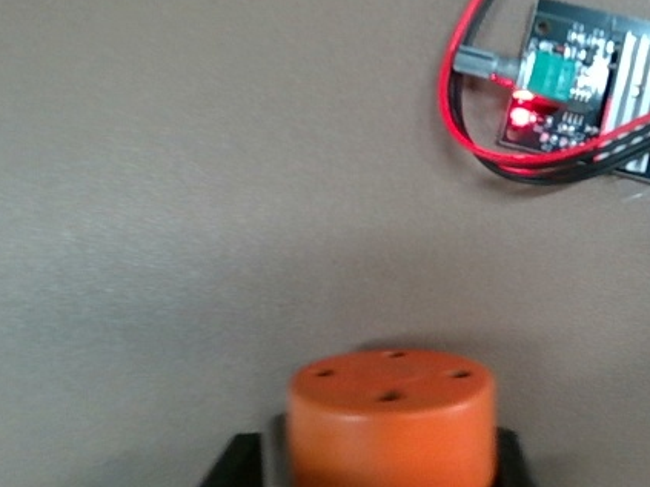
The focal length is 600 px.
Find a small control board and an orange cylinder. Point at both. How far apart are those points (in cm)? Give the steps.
Small control board: at (598, 68), depth ≈ 13.7 cm
Orange cylinder: at (394, 458), depth ≈ 11.5 cm
Difference across the image ≈ 9.4 cm
Depth difference = 13.7 - 11.5 = 2.2 cm
Distance = √(difference across the image² + depth difference²) = √(9.4² + 2.2²) = 9.7 cm
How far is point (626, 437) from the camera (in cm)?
15.2
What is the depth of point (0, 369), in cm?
16.3
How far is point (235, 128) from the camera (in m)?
0.15
